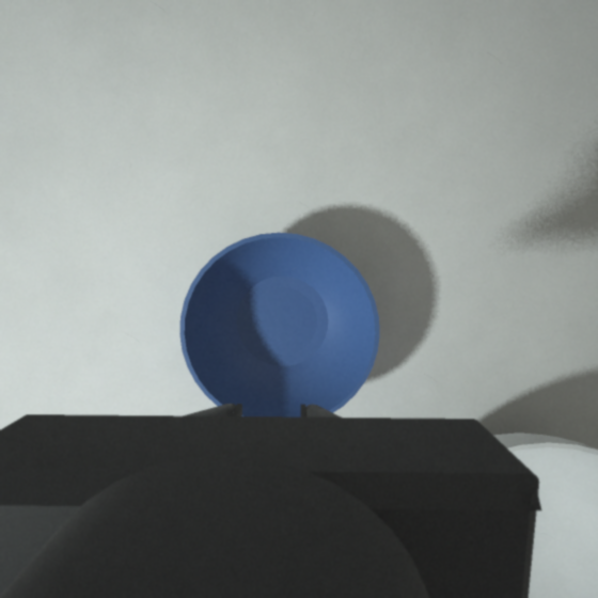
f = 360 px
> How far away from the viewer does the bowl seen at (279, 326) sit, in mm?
About 273 mm
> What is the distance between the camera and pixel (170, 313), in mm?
About 276 mm
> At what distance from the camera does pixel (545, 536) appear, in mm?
About 294 mm
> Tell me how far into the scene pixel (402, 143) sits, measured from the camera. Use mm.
About 258 mm
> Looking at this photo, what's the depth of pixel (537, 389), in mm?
About 284 mm
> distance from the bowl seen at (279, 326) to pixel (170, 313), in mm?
About 83 mm
